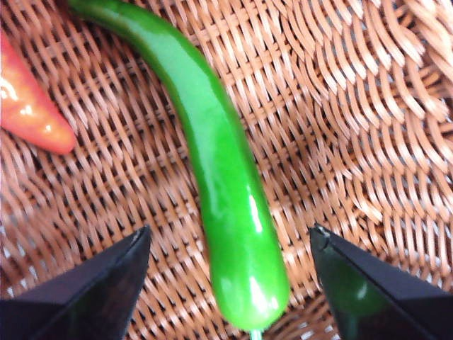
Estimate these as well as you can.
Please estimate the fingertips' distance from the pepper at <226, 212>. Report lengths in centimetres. 1.2
